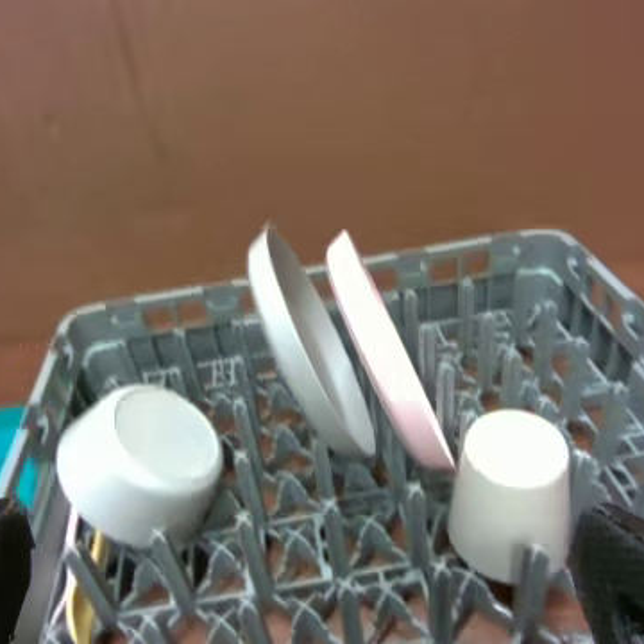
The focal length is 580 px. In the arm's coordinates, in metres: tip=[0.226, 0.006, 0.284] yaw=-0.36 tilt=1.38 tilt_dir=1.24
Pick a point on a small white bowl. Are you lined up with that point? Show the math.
Small white bowl: at (140, 449)
Going straight down, the gripper lands: below the picture
Gap right in the picture ≈ -0.132 m
Gap up in the picture ≈ 0.199 m
Picture right, in the arm's axes = (cos(yaw), sin(yaw)) = (cos(-0.36), sin(-0.36)) = (0.936, -0.352)
Picture up, in the arm's axes = (-sin(yaw), cos(yaw)) = (0.352, 0.936)
Move = gap right * picture right + gap up * picture up = -0.132 * (0.936, -0.352) + 0.199 * (0.352, 0.936) = (-0.054, 0.233) m
New position = tip + move = (0.226, 0.006) + (-0.054, 0.233) = (0.172, 0.239) m
Distance to move = sqrt((-0.054)^2 + 0.233^2) = 0.239 m
Lined up (within 0.02 m)? 0.239 >= 0.02, so no
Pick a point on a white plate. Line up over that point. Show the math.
White plate: at (303, 340)
Going straight down, the gripper lands: below the picture
Gap right in the picture ≈ -0.017 m
Gap up in the picture ≈ 0.222 m
Picture right, in the arm's axes = (cos(yaw), sin(yaw)) = (cos(-0.36), sin(-0.36)) = (0.936, -0.352)
Picture up, in the arm's axes = (-sin(yaw), cos(yaw)) = (0.352, 0.936)
Move = gap right * picture right + gap up * picture up = -0.017 * (0.936, -0.352) + 0.222 * (0.352, 0.936) = (0.062, 0.214) m
New position = tip + move = (0.226, 0.006) + (0.062, 0.214) = (0.288, 0.220) m
Distance to move = sqrt(0.062^2 + 0.214^2) = 0.223 m
Lined up already (within 0.02 m)? 0.223 >= 0.02, so no
